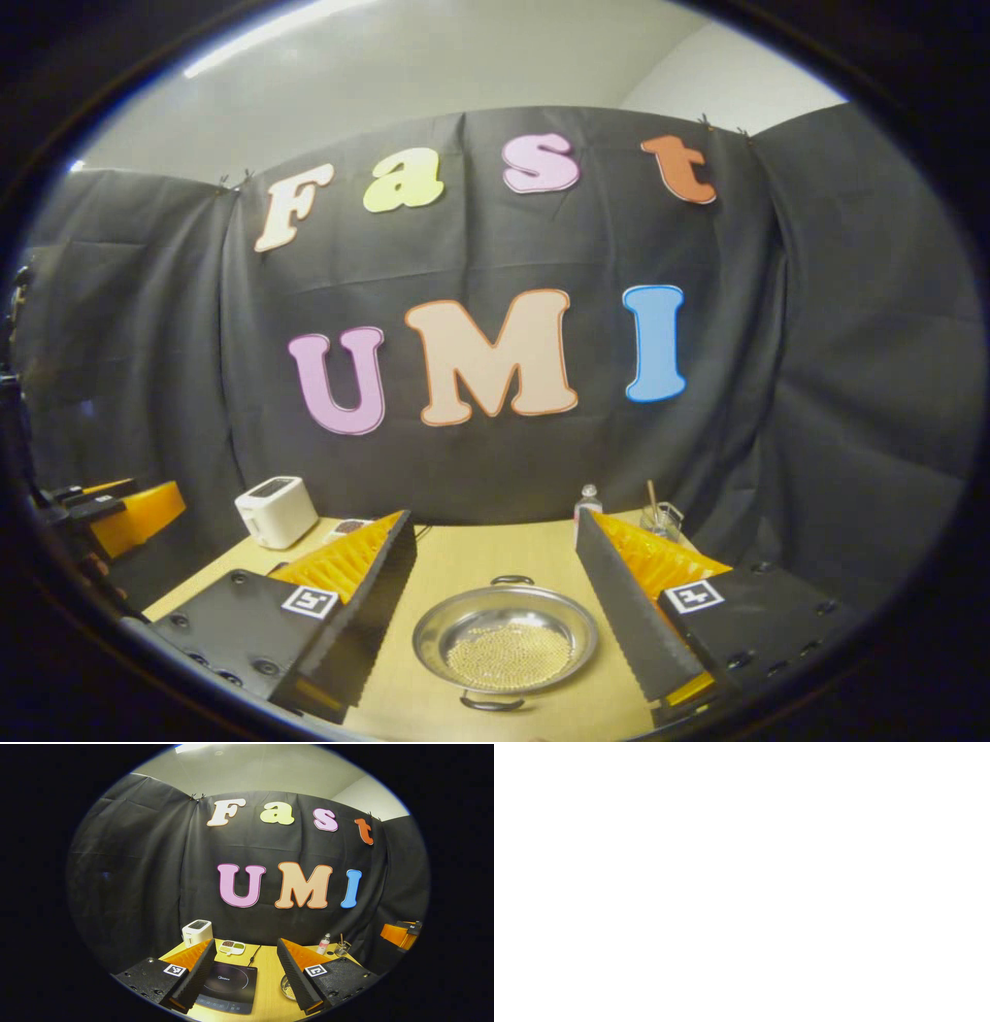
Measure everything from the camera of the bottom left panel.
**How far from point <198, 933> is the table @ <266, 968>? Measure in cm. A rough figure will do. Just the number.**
42

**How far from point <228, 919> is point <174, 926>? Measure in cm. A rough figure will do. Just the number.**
42

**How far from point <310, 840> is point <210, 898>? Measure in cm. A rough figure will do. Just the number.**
77

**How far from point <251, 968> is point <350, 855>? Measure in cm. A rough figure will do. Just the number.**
98

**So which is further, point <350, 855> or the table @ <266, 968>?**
point <350, 855>

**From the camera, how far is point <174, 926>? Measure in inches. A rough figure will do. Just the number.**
29

